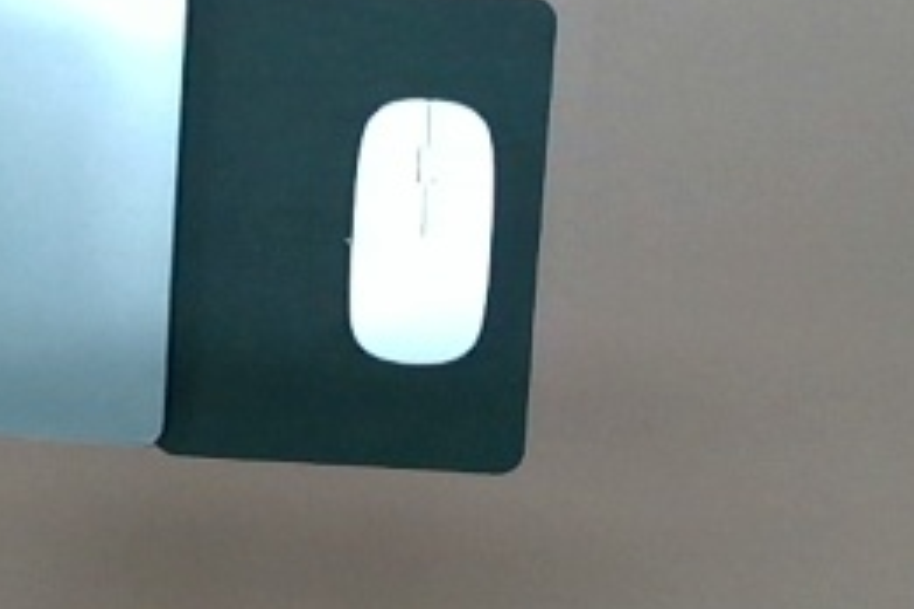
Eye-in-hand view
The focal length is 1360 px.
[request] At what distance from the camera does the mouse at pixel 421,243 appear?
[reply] I'd estimate 58.0 centimeters.
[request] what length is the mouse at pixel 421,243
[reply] About 11.4 centimeters, I think.
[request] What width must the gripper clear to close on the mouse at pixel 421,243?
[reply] 5.8 centimeters, roughly.
